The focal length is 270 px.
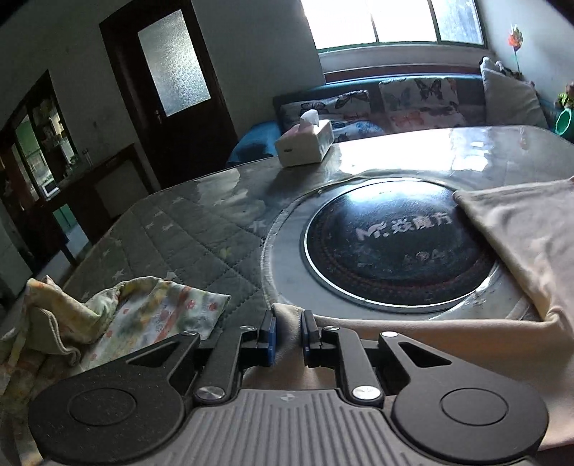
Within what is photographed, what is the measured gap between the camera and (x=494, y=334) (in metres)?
0.12

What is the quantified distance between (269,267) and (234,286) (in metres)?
0.04

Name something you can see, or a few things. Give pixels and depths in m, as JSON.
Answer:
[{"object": "desk", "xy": [186, 243], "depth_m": 0.362}]

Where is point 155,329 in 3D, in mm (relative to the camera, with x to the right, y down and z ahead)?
(-133, 76, 232)

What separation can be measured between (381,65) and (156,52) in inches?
82.99

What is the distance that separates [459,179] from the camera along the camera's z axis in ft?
1.04

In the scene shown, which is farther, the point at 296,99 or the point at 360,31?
the point at 360,31

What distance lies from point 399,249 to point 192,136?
232.3cm

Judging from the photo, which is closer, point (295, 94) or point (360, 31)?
point (295, 94)

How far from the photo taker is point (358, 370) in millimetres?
70

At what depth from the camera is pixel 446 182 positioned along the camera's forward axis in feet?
1.04

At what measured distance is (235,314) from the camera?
9.16 inches

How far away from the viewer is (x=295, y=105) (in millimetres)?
1608

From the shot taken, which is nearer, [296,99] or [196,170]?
[296,99]

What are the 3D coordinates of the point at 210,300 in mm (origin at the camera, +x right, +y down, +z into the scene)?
(-75, 45, 243)

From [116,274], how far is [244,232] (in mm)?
222

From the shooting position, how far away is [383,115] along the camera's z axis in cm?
156.5

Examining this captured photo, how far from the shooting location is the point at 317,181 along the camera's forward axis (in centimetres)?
40.8
